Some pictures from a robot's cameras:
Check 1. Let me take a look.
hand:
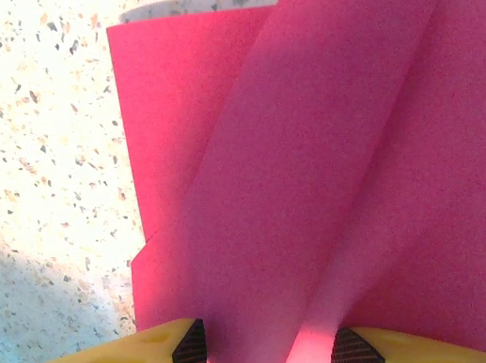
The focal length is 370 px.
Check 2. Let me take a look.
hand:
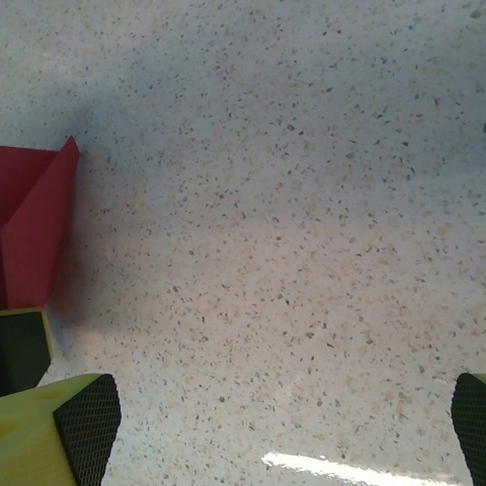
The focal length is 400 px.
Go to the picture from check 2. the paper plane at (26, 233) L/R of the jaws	left
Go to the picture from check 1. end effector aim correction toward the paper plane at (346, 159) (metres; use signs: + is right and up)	[+0.013, +0.047]
